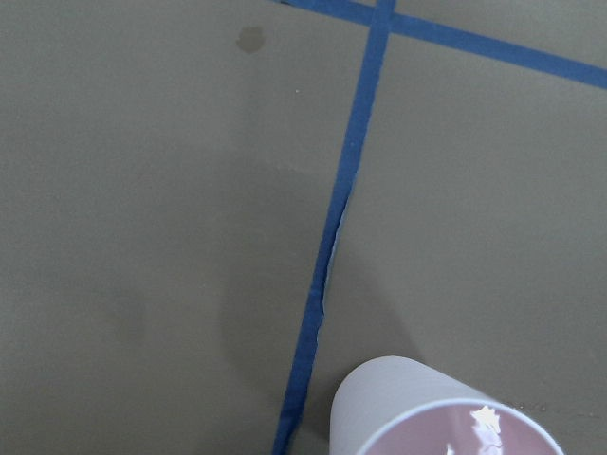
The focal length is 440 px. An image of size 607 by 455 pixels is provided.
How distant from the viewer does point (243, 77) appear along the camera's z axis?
0.693ft

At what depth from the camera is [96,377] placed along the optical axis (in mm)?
208

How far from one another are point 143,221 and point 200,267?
0.04m

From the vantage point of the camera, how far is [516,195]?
22.0 cm

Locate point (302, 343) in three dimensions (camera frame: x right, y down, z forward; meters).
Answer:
(-0.001, 0.055, 0.213)

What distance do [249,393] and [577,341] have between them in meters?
0.17

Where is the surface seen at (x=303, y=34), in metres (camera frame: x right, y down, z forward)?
(0.000, -0.094, 0.213)

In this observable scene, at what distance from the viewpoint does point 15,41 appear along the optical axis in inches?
8.06

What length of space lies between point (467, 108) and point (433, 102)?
0.056 feet

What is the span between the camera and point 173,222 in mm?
210

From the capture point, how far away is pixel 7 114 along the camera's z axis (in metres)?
0.20

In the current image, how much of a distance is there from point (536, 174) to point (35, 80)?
0.806 ft

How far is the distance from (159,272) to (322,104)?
0.11 m

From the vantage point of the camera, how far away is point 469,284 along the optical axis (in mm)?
218

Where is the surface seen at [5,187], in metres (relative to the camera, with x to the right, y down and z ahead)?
(-0.139, -0.020, 0.205)

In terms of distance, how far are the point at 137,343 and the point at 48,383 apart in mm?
45

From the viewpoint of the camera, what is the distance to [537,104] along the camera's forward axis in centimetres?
22.0

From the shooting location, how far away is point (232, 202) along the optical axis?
0.693 ft
